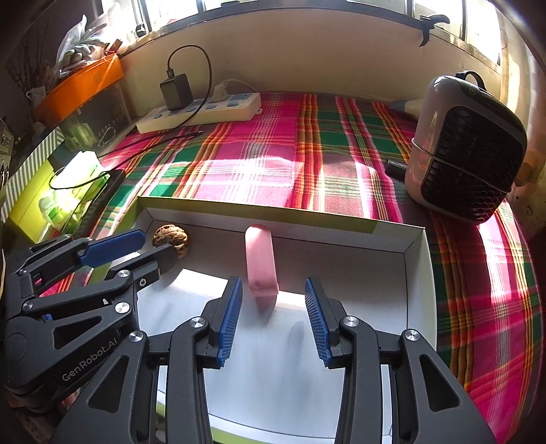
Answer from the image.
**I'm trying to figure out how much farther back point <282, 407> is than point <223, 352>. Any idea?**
About 2.4cm.

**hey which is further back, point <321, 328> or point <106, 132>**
Point <106, 132>.

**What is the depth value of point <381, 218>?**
About 17.0cm.

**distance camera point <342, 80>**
About 32.6cm.

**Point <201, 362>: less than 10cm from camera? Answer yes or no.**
Yes.

